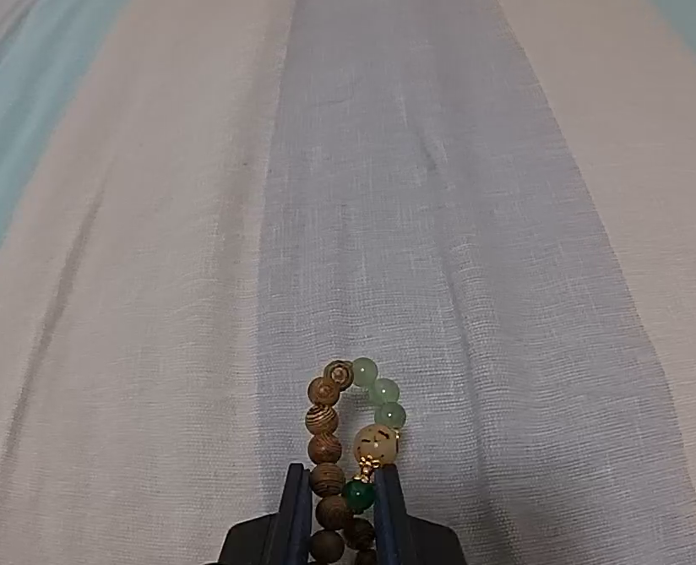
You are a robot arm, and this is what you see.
Operator: Guess how far point (594,377) is from the lens. (Unit: cm) Format: JSON
Robot: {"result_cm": 15.7}
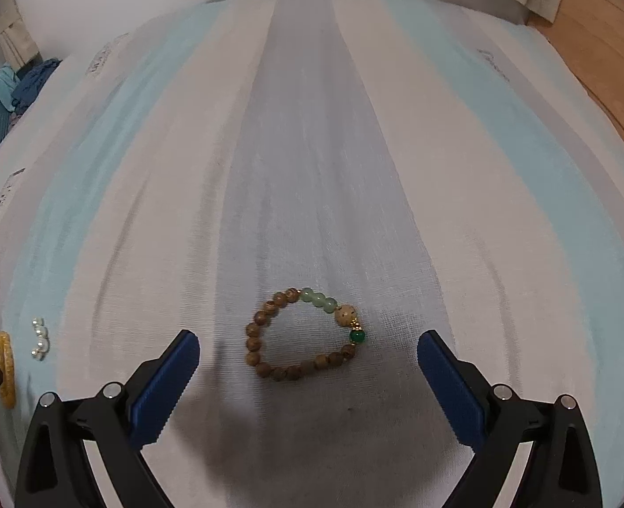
Operator: Guess how far point (351,64) is from the lens. (Unit: cm) Format: JSON
Robot: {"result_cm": 31.1}
